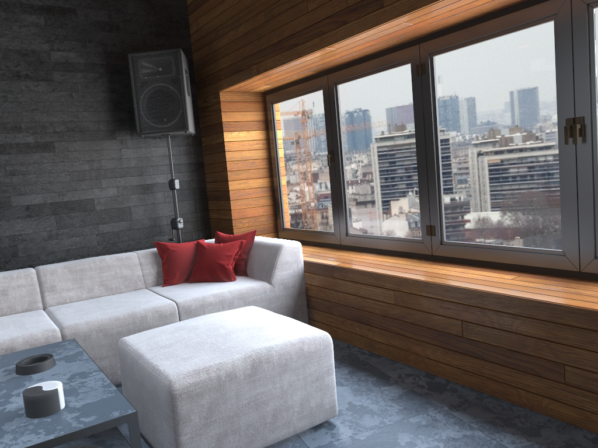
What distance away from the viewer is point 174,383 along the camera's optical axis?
6.55 ft

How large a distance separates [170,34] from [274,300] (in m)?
2.82

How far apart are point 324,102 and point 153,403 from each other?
2724mm

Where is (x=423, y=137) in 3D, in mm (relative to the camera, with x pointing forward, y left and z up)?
(3320, -795, 545)

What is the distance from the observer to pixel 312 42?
3412 mm

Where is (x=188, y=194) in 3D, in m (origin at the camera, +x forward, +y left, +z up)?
(5.02, 1.07, 0.28)

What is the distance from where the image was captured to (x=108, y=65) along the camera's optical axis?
457cm

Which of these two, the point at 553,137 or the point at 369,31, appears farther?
the point at 369,31

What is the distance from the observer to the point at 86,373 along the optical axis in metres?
2.16

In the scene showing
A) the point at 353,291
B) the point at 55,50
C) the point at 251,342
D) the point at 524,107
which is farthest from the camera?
the point at 55,50

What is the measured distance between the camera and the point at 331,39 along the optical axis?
10.6 ft

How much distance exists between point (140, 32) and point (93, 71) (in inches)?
23.0

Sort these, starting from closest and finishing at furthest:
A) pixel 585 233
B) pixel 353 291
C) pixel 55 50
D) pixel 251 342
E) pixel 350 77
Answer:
pixel 251 342 → pixel 585 233 → pixel 353 291 → pixel 350 77 → pixel 55 50

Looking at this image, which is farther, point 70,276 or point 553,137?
point 70,276

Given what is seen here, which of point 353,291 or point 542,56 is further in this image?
point 353,291

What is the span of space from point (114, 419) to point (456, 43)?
2.63m

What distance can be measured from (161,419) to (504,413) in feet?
5.03

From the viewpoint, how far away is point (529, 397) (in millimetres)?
2393

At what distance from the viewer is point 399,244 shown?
3625 millimetres

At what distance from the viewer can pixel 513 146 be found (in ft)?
9.25

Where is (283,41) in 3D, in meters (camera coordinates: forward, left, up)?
(3.69, 0.11, 1.30)

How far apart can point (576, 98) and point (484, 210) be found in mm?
791

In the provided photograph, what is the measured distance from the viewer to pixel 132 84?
4346 millimetres
